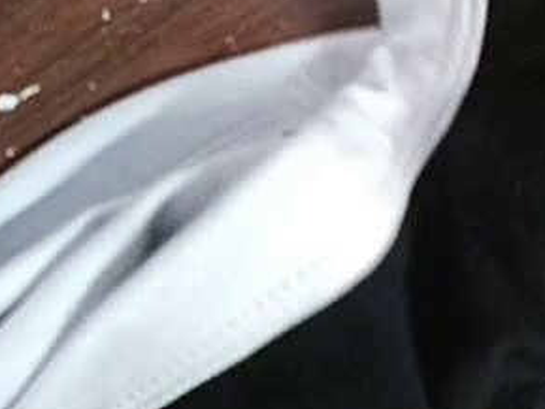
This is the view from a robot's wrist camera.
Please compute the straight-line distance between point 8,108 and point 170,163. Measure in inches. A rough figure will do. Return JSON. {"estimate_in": 1}
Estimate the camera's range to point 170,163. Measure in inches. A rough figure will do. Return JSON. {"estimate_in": 3}
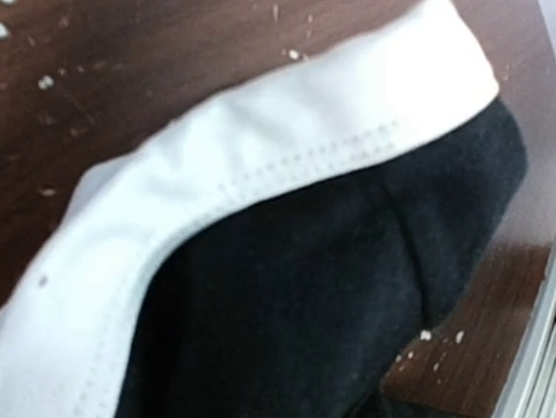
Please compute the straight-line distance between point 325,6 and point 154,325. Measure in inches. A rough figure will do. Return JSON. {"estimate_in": 5}
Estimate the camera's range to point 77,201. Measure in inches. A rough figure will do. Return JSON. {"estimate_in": 3}
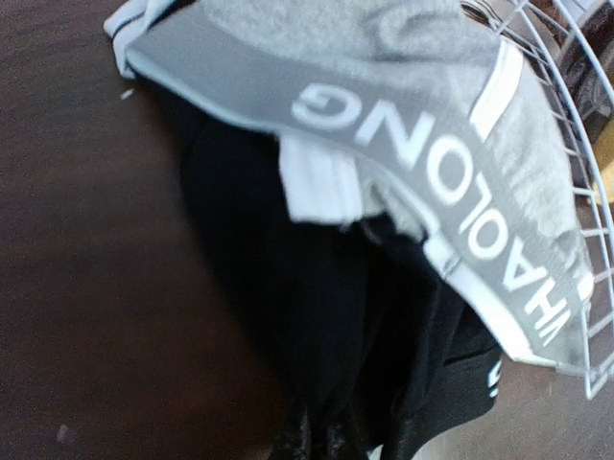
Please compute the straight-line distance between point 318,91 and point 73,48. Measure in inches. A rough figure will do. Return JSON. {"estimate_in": 5}
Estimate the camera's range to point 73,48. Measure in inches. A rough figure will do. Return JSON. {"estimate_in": 4}
